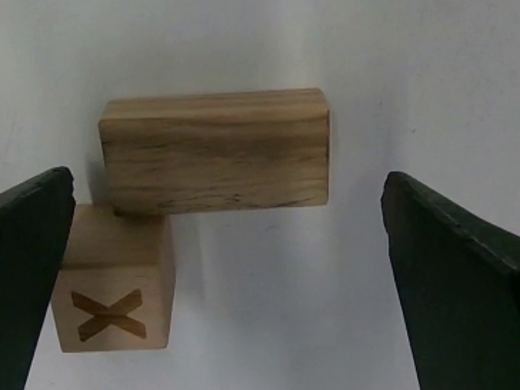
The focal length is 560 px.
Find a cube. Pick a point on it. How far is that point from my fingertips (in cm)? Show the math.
Where the fingertips would meet: pixel (225, 182), depth ~ 14.9 cm
Cube: pixel (112, 302), depth ~ 14.7 cm
Ahead = object depth - fingertip depth = 14.7 - 14.9 = -0.2 cm
Right of the fingertips ~ -3.0 cm
Down from the fingertips ~ 3.1 cm
Distance = sqrt(ahead**2 + right**2 + down**2) = sqrt((-0.2)**2 + (-3.0)**2 + 3.1**2) = 4.3 cm
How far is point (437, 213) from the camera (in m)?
0.110
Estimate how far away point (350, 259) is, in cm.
18.1
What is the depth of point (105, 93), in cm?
15.5
